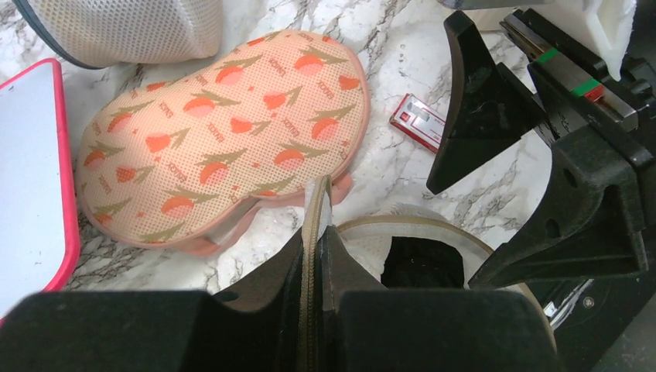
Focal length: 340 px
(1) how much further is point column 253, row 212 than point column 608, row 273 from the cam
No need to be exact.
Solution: Approx. 20 cm.
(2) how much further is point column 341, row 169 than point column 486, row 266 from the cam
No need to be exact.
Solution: Approx. 16 cm.
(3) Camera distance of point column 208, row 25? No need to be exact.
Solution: Approx. 32 cm.
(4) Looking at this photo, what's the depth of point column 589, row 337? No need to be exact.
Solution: Approx. 36 cm.
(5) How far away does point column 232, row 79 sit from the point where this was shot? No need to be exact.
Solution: Approx. 34 cm.
